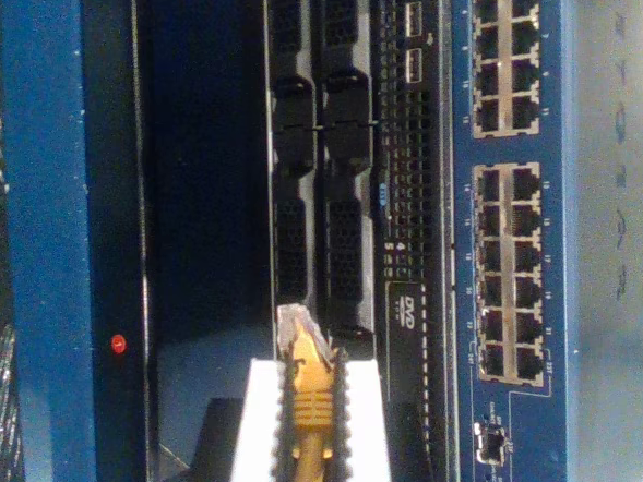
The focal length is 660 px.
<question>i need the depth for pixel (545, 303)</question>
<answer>Pixel (545, 303) has a depth from the camera of 25.9 cm.</answer>
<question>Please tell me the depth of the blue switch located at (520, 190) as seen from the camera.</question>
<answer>The blue switch located at (520, 190) sits 26.0 cm from the camera.</answer>
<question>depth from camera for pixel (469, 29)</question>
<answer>The distance between the lens and pixel (469, 29) is 26.5 cm.</answer>
